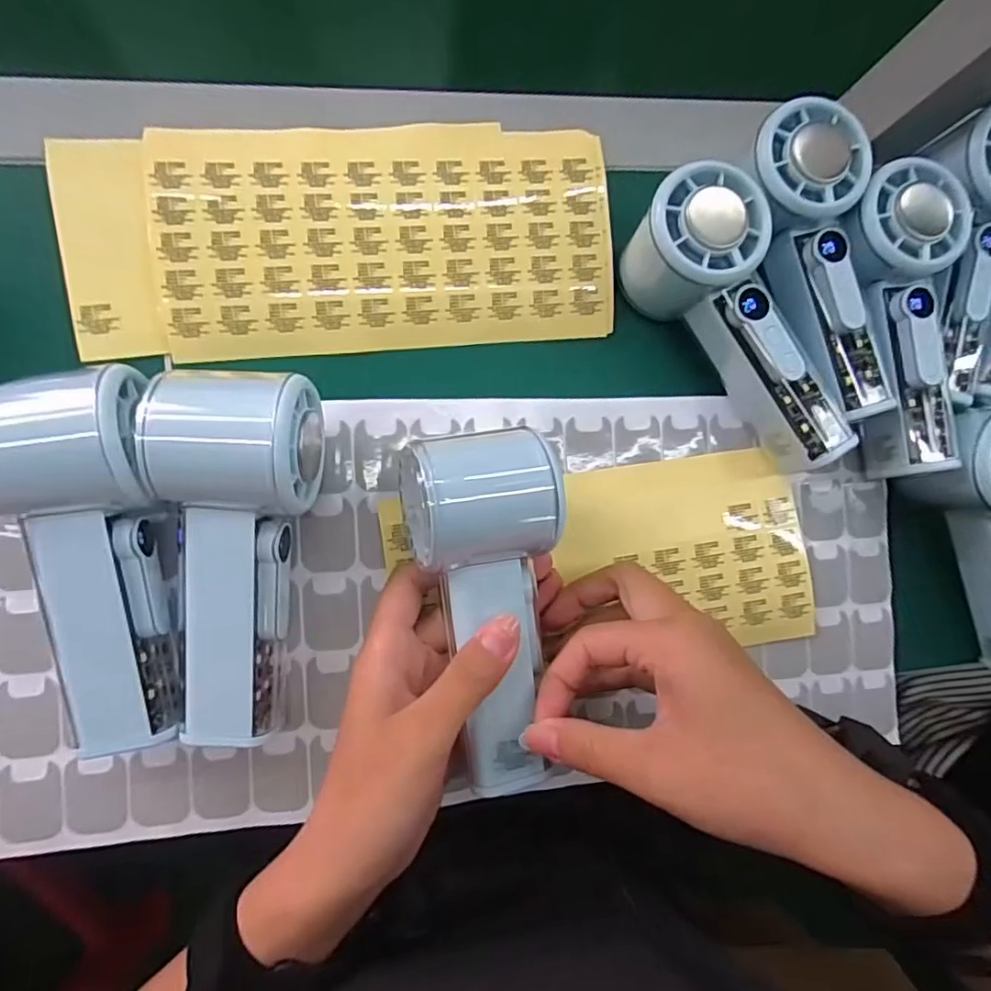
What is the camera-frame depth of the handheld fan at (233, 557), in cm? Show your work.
Edge pixels: (228, 372), (228, 746)
Physical size parallel to the image plane ~ 16.3 cm
Apparent size = 746 - 372 = 374 px
Focal length ~ 580 px
Distance = focal length * physical size / apparent size = 580 * 16.3 / 374 = 25.3 cm
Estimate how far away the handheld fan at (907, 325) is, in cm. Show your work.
Edge pixels: (911, 156), (909, 475)
Physical size parallel to the image plane ~ 16.3 cm
Apparent size = sqrt((911 - 909)**2 + (475 - 156)**2) = 319 px
Distance = focal length * physical size / apparent size = 580 * 16.3 / 319 = 29.6 cm
